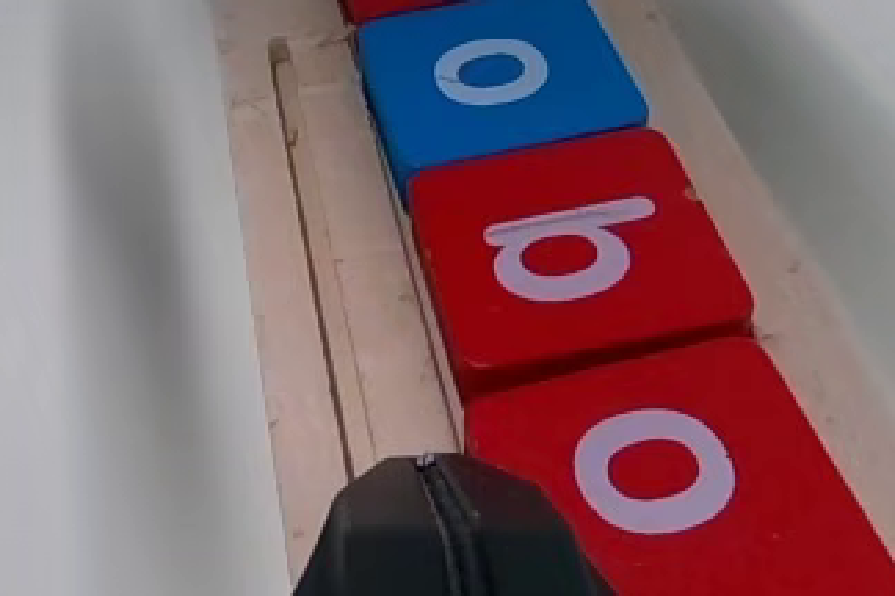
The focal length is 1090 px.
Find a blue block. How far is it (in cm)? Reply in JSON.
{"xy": [501, 73], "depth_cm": 13.8}
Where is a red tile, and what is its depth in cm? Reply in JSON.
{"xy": [691, 475], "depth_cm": 10.1}
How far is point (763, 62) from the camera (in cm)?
15.9
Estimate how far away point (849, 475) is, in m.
0.106
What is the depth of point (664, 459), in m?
0.102
